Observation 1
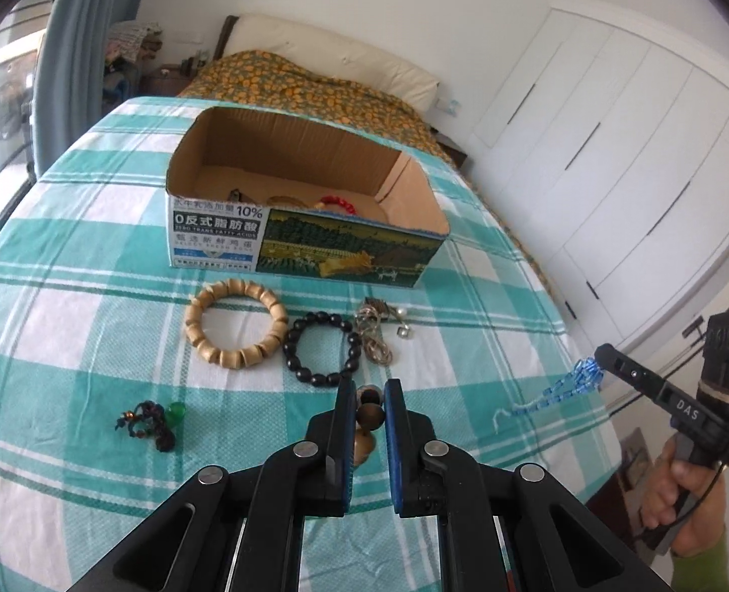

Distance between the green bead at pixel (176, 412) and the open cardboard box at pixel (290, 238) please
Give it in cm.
17.0 cm

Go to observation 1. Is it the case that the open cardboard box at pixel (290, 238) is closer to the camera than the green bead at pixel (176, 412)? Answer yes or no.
no

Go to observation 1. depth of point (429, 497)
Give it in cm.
6.2 cm

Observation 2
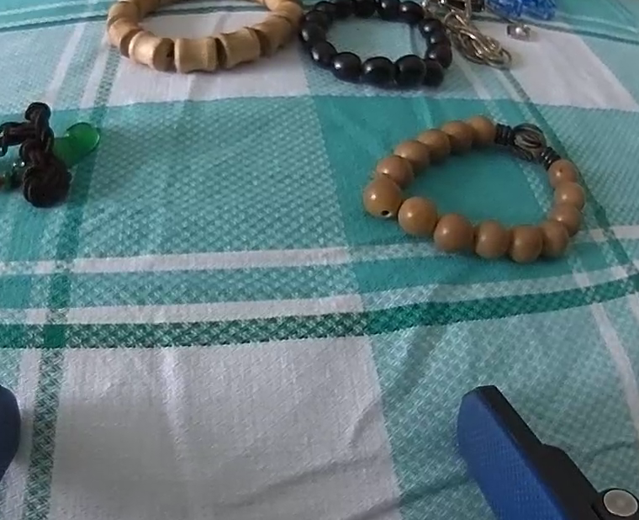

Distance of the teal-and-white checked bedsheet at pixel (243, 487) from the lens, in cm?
10.0 cm

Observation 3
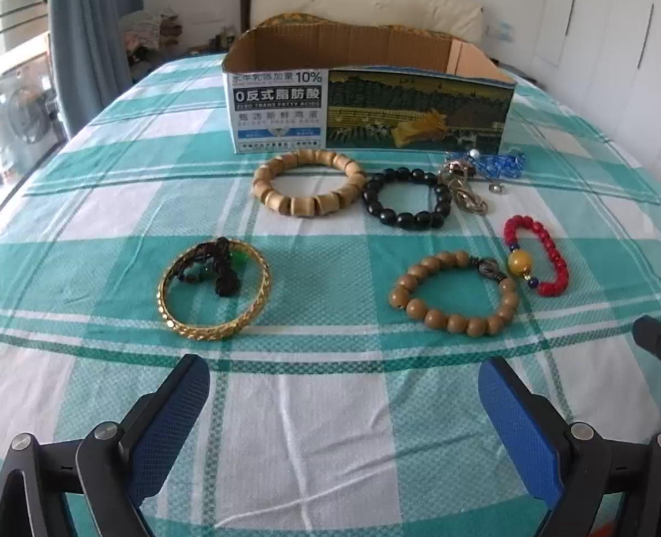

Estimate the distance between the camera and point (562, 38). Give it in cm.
171.9 cm

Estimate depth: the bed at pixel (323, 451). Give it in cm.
13.0 cm

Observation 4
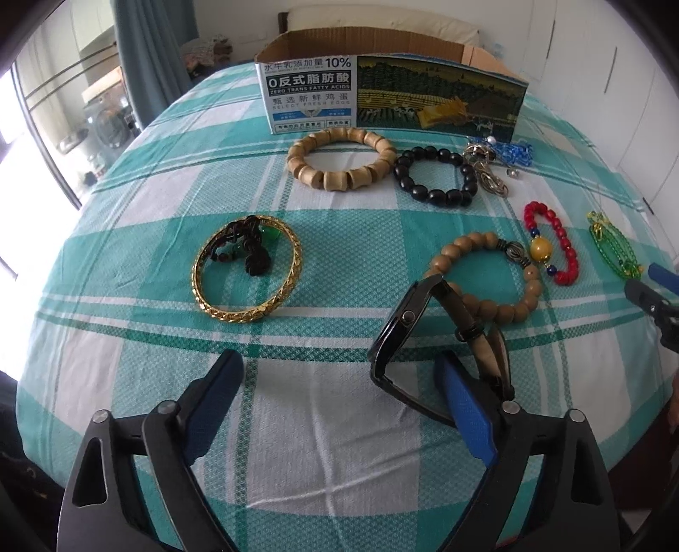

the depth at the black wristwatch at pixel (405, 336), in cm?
9.4 cm

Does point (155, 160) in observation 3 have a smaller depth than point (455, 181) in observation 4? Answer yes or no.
no

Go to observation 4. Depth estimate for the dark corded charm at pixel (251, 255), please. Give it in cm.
13.6 cm

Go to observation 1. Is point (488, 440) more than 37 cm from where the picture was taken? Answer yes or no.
no

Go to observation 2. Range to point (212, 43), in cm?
18.1 cm

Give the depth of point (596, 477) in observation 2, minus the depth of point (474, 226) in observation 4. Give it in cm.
-4.9 cm

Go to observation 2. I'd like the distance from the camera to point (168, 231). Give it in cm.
13.8 cm

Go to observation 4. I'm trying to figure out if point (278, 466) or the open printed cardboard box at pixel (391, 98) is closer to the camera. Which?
point (278, 466)

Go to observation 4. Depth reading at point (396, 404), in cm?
10.4 cm

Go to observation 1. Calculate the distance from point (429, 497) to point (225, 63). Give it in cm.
224.0 cm

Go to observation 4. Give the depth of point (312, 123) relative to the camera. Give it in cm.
22.1 cm

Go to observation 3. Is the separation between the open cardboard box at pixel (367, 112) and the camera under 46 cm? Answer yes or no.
yes

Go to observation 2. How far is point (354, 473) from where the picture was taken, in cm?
10.5 cm

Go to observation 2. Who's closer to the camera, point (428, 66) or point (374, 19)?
point (428, 66)

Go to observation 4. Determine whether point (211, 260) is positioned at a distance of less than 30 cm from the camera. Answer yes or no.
yes

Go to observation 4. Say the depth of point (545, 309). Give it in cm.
12.3 cm

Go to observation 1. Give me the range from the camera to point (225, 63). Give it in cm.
142.2 cm

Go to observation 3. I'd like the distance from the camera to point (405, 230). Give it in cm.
23.0 cm

